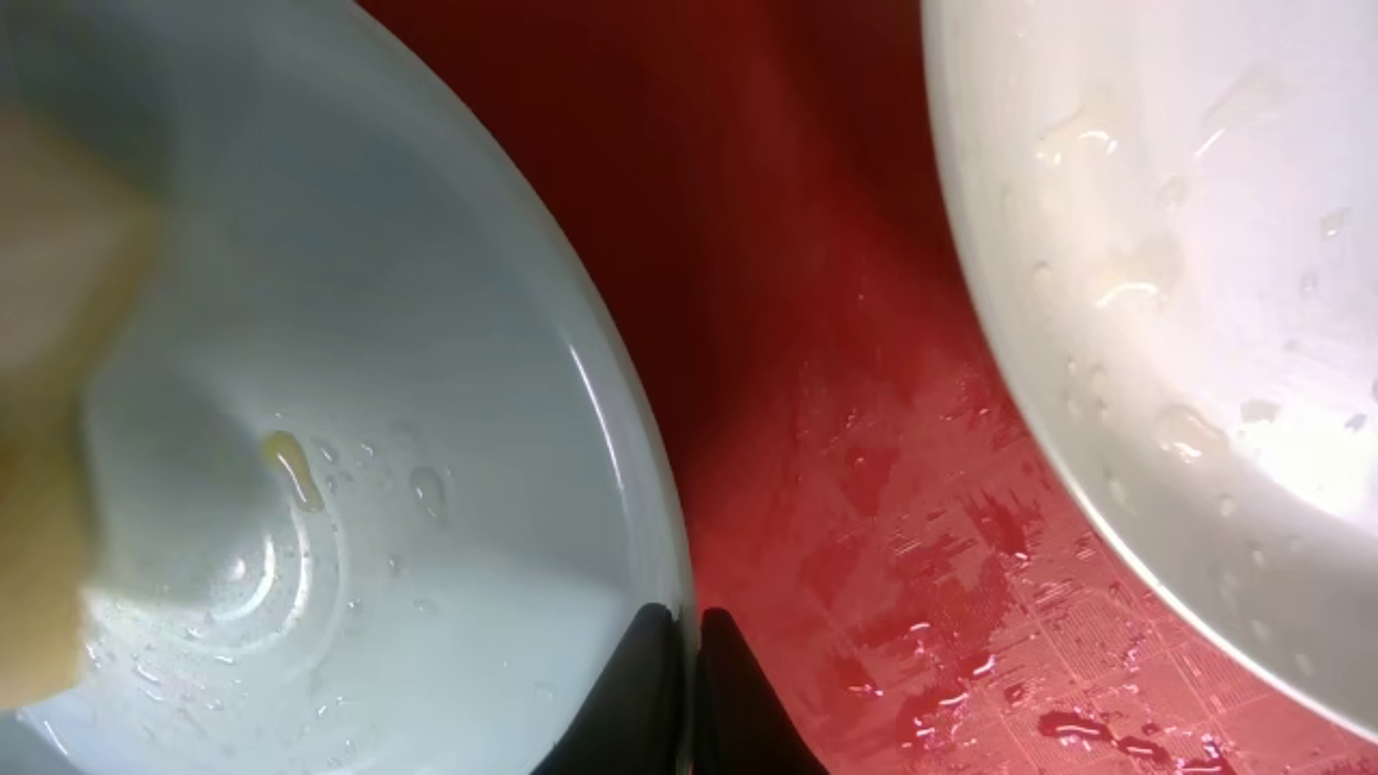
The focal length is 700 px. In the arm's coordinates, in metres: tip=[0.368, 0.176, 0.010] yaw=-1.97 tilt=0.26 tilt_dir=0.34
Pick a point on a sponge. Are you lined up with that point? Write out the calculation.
Sponge: at (78, 218)
Where the gripper would land: (698, 588)
Offset right in the picture: about -0.097 m
Offset up in the picture: about 0.056 m
Picture right, in the arm's axes = (cos(yaw), sin(yaw)) = (cos(-1.97), sin(-1.97)) = (-0.389, -0.921)
Picture up, in the arm's axes = (-sin(yaw), cos(yaw)) = (0.921, -0.389)
Move = offset right * picture right + offset up * picture up = -0.097 * (-0.389, -0.921) + 0.056 * (0.921, -0.389) = (0.089, 0.068) m
Target = tip + move = (0.368, 0.176) + (0.089, 0.068) = (0.457, 0.244) m
Distance to move = sqrt(0.089^2 + 0.068^2) = 0.112 m
Lined up (within 0.02 m)? 0.112 >= 0.02, so no
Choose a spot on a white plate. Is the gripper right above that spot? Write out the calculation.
White plate: at (371, 636)
Where the gripper would land: (698, 588)
Offset right in the picture: about -0.056 m
Offset up in the picture: about -0.014 m
Picture right, in the arm's axes = (cos(yaw), sin(yaw)) = (cos(-1.97), sin(-1.97)) = (-0.389, -0.921)
Picture up, in the arm's axes = (-sin(yaw), cos(yaw)) = (0.921, -0.389)
Move = offset right * picture right + offset up * picture up = -0.056 * (-0.389, -0.921) + (-0.014) * (0.921, -0.389) = (0.009, 0.057) m
Target = tip + move = (0.368, 0.176) + (0.009, 0.057) = (0.377, 0.233) m
Distance to move = sqrt(0.009^2 + 0.057^2) = 0.058 m
Lined up (within 0.02 m)? 0.058 >= 0.02, so no
